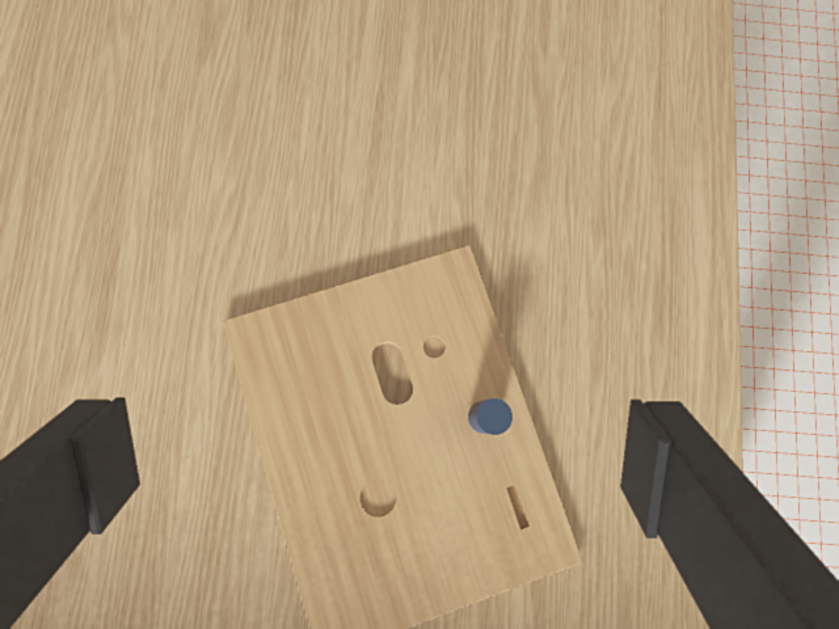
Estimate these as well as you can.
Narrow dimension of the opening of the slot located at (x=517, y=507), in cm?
0.6
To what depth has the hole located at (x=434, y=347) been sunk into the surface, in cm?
0.3
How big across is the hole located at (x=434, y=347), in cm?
1.3
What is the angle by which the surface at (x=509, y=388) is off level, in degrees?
0
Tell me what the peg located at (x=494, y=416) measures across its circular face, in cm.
1.9
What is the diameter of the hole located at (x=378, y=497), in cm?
2.1
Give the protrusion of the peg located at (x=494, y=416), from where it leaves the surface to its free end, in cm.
3.7
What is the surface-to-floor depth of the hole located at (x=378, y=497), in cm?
0.3
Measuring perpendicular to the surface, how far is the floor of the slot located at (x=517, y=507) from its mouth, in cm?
0.4
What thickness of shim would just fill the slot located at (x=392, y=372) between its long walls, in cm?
1.9
